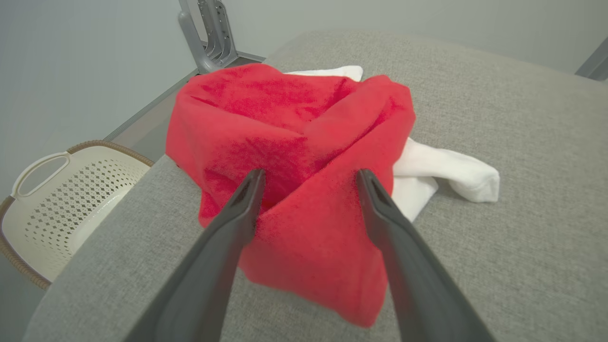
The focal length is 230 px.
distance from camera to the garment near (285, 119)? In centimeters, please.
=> Estimated at 15.2 cm.
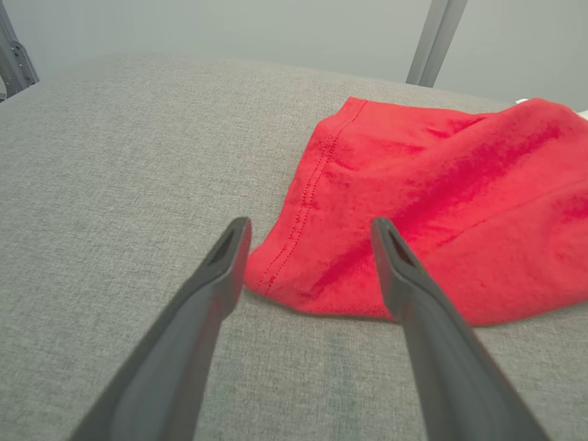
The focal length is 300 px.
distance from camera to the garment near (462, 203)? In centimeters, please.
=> Estimated at 19.4 cm.
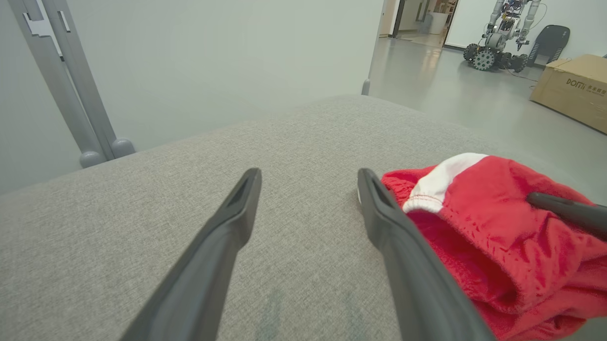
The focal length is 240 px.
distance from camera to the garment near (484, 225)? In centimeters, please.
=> Estimated at 16.4 cm.
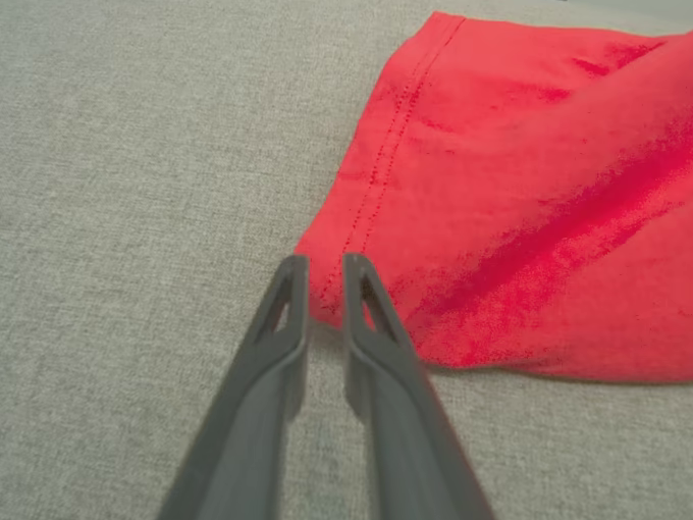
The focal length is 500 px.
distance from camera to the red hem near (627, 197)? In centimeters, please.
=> Estimated at 18.3 cm.
